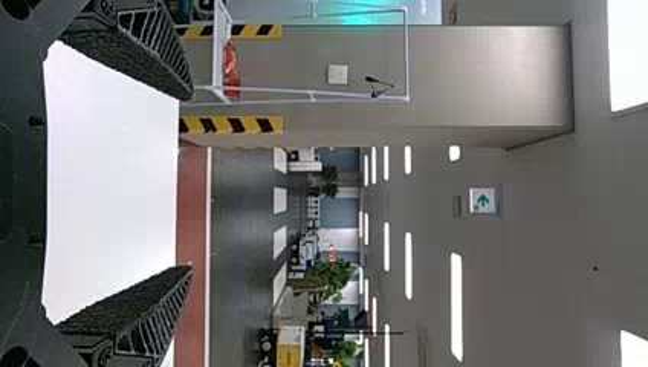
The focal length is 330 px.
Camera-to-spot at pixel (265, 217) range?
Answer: around 19.3 ft
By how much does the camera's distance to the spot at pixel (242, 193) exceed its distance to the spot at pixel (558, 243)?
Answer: around 6.8 ft
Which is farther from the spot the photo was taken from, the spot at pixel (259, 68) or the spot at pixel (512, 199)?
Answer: the spot at pixel (512, 199)
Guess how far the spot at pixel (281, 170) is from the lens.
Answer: around 25.8 ft
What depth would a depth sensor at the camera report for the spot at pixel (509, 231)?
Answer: around 9.5 ft
